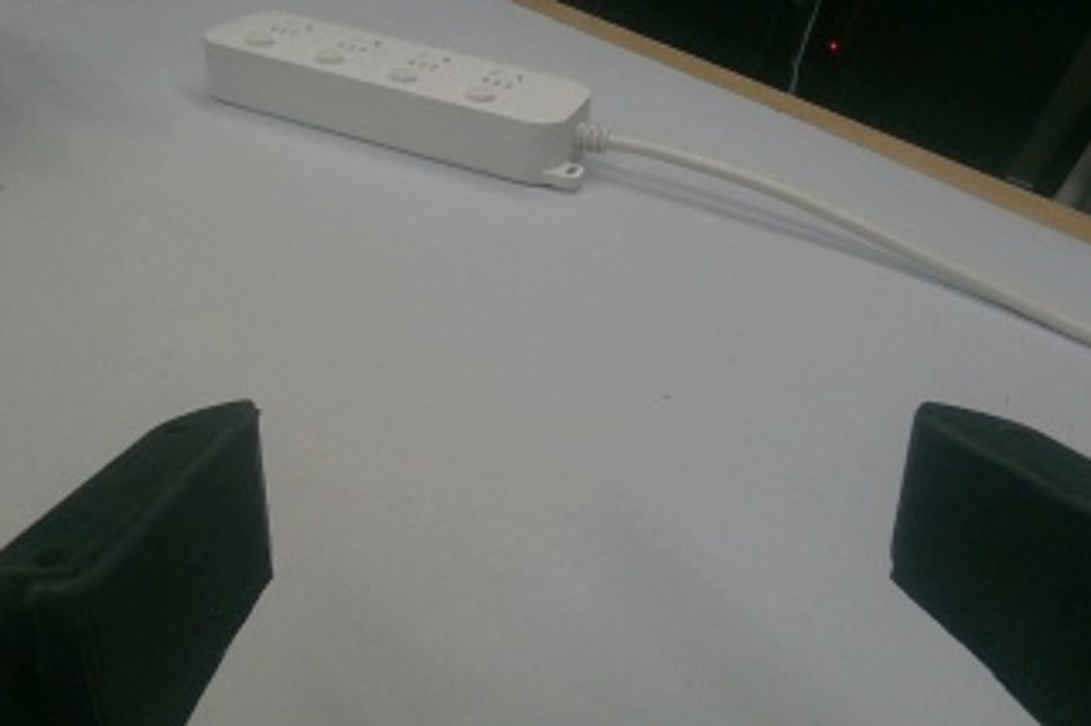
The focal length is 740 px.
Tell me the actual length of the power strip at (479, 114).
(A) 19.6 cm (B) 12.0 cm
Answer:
A
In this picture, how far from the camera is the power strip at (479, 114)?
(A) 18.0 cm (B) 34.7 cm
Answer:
B
